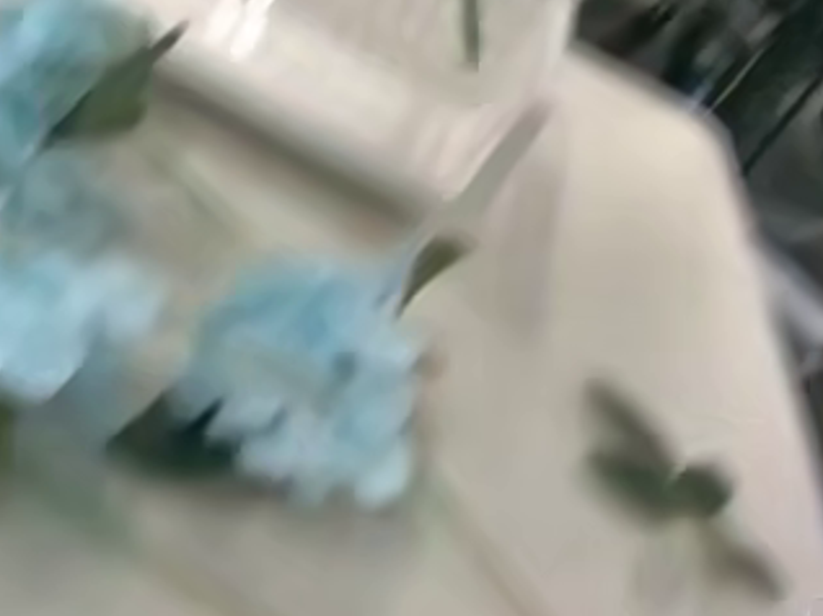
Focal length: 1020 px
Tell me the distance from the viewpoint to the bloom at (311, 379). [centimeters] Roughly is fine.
About 41cm.
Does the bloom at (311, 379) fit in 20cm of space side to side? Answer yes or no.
Yes.
